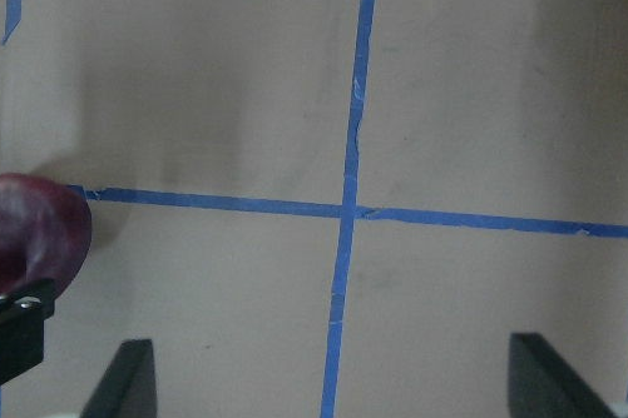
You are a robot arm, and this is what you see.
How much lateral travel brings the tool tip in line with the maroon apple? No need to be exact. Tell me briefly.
7 inches left.
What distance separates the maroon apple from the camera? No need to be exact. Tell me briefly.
Around 14 inches.
